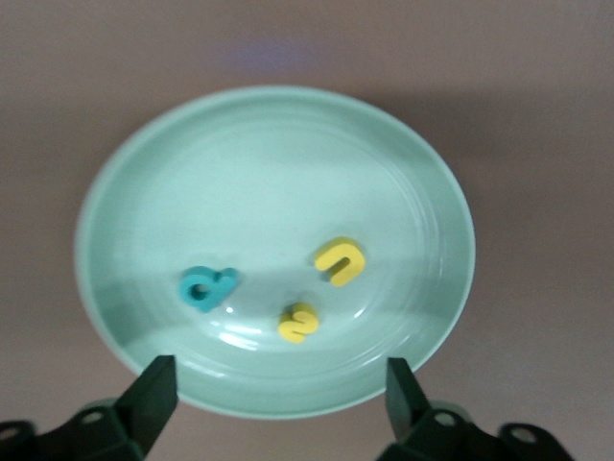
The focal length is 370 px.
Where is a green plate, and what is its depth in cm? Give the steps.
Pixel: (246, 178)
Endpoints: (76, 252), (474, 252)
Apparent span = 474 - 76 = 398 px
True span ≈ 19.3 cm
Distance from the camera = focal length · true span / apparent span = 370 · 19.3 / 398 = 17.9 cm
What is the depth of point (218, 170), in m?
0.180
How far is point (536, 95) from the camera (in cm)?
17.9
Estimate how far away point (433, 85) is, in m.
0.175
